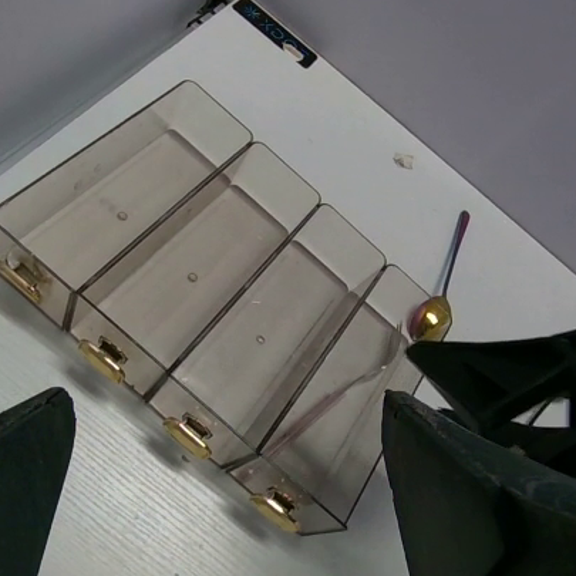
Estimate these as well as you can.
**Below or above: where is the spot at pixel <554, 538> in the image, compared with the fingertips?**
Below

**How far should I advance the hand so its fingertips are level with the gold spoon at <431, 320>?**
27.7 cm

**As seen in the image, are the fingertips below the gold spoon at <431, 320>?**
Yes

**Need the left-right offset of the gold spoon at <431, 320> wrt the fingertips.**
Right 18.4 cm

